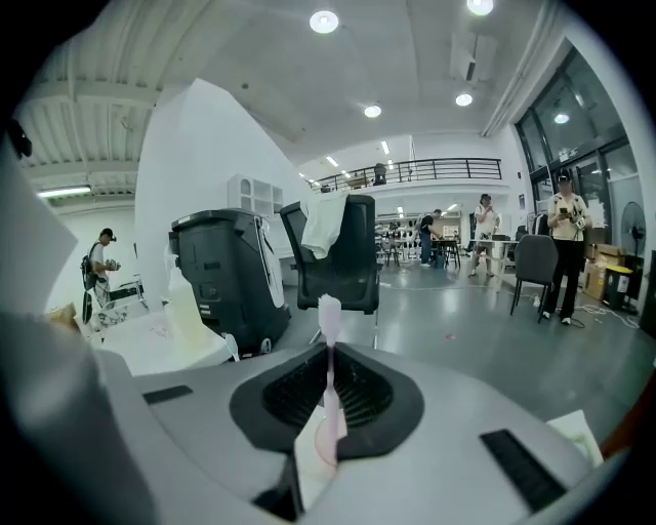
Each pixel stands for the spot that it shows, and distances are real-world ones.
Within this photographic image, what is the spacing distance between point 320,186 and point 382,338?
624.3 cm

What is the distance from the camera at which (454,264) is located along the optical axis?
145.29 inches

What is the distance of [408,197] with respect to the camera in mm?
4700

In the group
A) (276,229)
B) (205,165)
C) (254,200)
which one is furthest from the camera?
(276,229)

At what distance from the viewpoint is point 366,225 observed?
685 millimetres

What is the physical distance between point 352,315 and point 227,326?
1159 mm

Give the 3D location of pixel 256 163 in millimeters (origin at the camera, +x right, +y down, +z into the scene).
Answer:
(-1293, -1717, 2173)

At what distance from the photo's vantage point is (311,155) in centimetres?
548.3

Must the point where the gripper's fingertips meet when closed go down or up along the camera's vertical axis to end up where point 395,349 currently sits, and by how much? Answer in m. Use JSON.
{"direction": "down", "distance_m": 0.553}

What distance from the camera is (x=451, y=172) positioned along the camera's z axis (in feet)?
12.465

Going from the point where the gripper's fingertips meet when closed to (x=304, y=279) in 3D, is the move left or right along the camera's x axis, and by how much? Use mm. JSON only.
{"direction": "left", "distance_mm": 164}

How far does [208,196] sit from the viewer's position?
1.550 metres

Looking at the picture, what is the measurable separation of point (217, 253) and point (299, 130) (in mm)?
6220

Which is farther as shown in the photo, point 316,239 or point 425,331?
point 425,331

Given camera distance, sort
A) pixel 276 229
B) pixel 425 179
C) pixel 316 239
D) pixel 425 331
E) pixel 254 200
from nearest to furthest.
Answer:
1. pixel 316 239
2. pixel 425 331
3. pixel 254 200
4. pixel 276 229
5. pixel 425 179

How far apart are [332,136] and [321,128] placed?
1.682ft

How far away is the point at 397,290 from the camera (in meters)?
2.205

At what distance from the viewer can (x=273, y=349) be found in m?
1.030

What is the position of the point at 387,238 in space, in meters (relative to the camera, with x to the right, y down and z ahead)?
(1.871, -0.909, 5.065)

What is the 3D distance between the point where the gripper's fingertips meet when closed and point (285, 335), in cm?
130.3

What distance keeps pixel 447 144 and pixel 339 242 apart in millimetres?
6240

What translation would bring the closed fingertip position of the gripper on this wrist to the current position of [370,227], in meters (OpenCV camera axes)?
(0.179, -0.228, 0.584)

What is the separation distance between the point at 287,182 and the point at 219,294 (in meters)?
2.830

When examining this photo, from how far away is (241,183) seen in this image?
72.04 inches

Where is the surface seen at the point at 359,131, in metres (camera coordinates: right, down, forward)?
(0.925, -4.747, 4.440)

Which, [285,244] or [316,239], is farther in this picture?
[285,244]

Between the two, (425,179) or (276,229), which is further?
(425,179)
